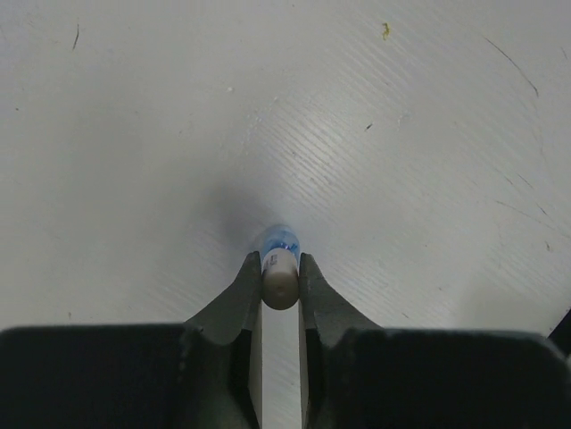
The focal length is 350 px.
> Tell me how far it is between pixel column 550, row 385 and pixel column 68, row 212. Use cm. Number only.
22.8
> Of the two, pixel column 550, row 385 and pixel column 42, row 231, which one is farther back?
pixel column 42, row 231
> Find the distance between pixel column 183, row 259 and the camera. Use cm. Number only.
20.8
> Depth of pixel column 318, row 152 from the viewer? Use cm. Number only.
20.7
